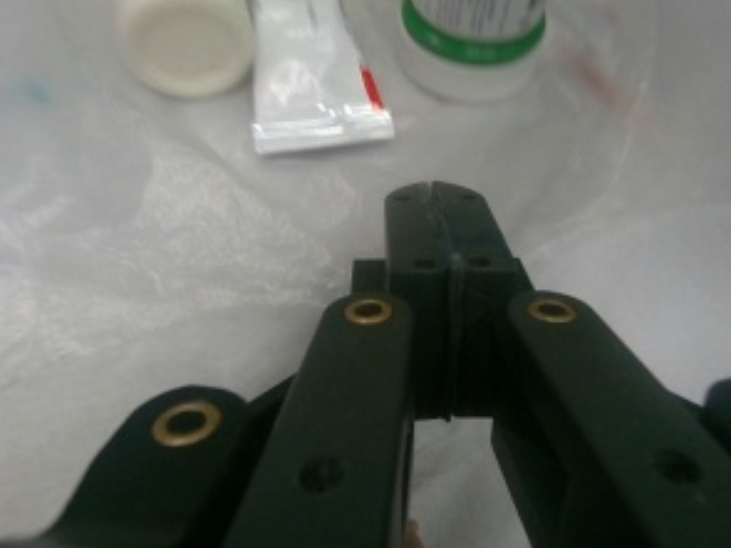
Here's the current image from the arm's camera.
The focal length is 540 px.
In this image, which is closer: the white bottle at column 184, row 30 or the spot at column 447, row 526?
The spot at column 447, row 526.

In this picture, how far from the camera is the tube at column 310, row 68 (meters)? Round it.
Estimated at 0.14 meters.

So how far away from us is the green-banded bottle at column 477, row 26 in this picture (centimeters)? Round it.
About 13 centimeters.

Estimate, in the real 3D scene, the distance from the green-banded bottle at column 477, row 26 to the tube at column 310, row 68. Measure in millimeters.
My estimate is 44 millimeters.

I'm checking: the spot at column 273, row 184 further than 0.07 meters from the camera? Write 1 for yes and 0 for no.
1

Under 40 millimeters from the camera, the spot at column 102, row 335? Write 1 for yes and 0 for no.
0

